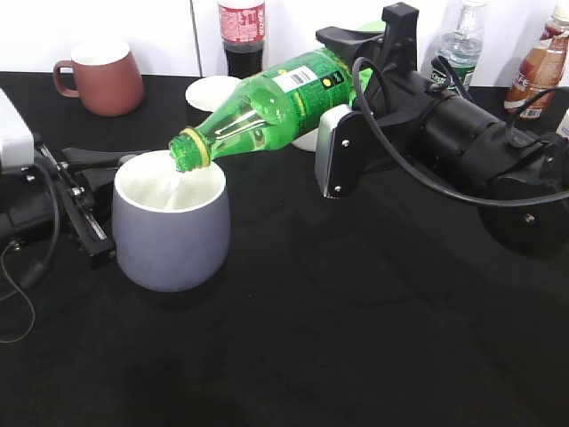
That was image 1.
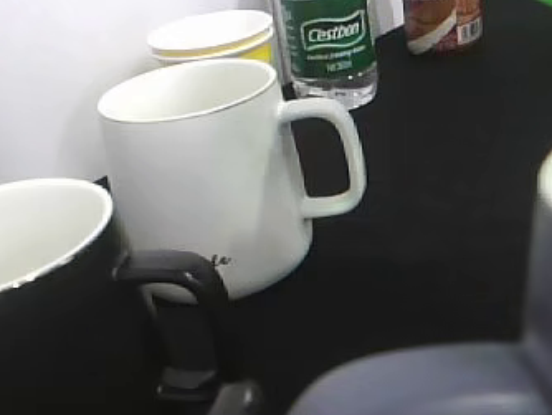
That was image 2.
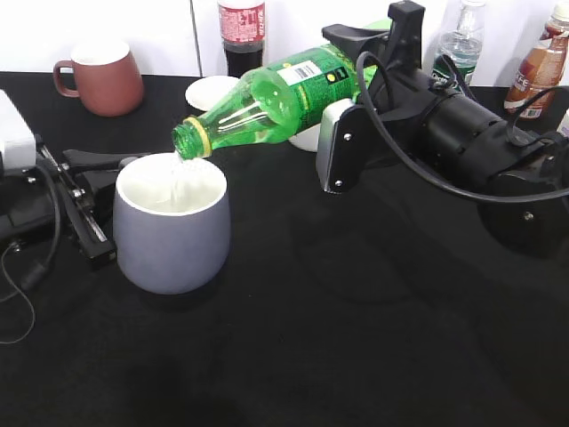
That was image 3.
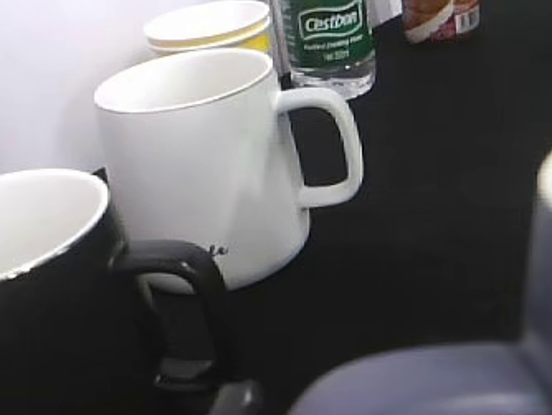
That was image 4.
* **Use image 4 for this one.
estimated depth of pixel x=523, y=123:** 44.6 cm
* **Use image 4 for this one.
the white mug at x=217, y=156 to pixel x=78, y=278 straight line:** 11.2 cm
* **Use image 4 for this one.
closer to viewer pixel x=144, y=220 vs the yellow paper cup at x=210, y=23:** pixel x=144, y=220
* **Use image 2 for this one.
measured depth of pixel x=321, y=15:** 51.8 cm
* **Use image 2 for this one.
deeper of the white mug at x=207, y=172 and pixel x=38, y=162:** pixel x=38, y=162
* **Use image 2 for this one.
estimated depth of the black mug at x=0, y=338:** 22.0 cm
